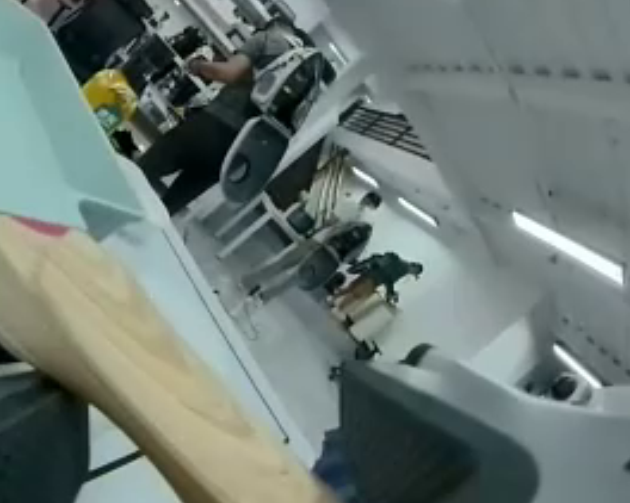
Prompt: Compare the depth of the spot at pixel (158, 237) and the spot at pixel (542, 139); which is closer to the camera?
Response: spot at pixel (158, 237)

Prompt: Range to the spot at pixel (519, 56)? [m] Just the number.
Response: 2.28

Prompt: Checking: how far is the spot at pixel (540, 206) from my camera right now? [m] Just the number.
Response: 3.52

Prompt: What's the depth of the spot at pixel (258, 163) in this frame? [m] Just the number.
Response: 1.57

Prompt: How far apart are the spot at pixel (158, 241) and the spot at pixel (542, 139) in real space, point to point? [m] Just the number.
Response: 3.18

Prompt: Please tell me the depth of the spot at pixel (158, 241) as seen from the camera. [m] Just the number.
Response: 0.50

